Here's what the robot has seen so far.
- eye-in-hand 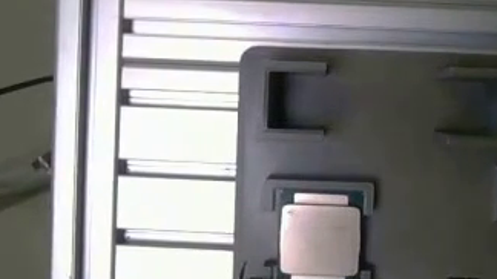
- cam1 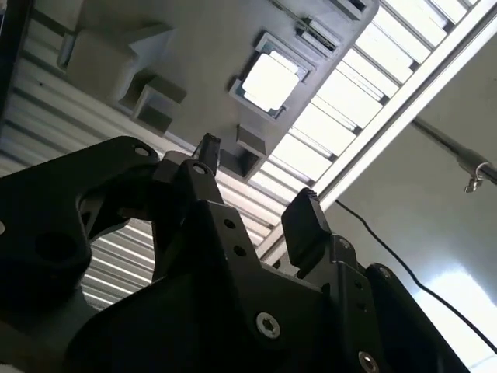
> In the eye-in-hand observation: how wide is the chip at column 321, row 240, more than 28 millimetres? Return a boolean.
true
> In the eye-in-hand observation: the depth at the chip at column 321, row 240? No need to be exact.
Approximately 319 millimetres.
